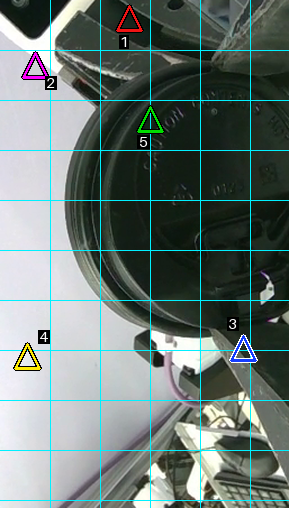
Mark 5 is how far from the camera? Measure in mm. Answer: 133
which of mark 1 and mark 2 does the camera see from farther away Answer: mark 2
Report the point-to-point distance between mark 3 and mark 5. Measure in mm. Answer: 66
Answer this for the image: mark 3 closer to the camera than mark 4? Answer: yes
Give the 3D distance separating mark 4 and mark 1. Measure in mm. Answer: 624
